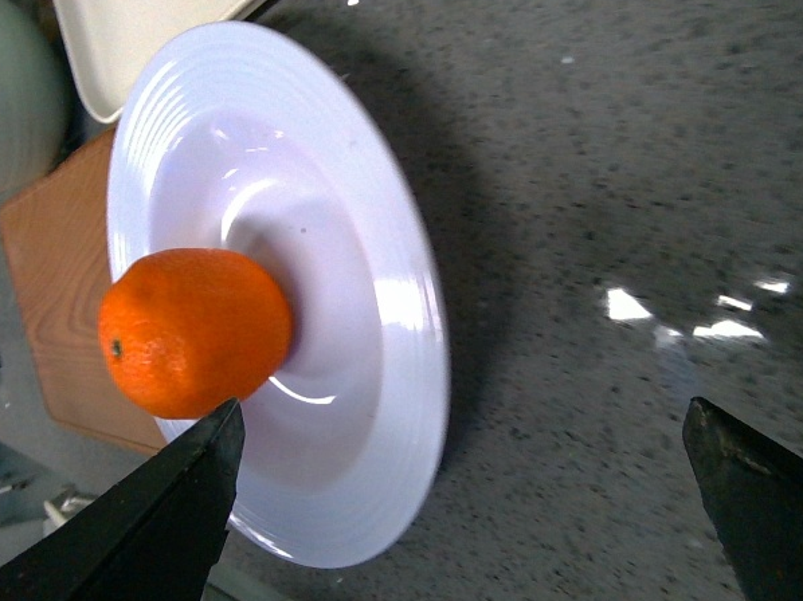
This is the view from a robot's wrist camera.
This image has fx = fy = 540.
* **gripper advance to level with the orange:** 8.6 cm
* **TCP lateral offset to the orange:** left: 8.6 cm
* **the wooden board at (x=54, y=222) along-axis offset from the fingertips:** 28.4 cm
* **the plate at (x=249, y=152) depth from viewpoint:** 21.9 cm
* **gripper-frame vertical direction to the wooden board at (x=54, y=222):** down
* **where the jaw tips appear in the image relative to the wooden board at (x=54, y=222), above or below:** below
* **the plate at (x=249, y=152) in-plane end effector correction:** left: 7.4 cm and up: 1.0 cm
